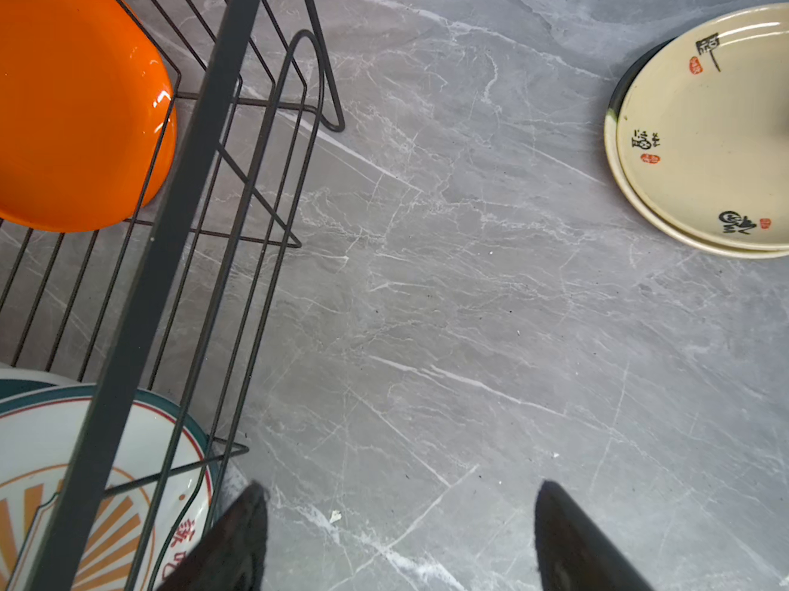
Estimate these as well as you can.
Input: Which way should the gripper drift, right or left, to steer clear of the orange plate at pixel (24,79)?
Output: Right
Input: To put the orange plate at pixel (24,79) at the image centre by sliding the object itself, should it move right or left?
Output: Right
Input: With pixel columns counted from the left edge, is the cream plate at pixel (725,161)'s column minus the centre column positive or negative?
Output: Positive
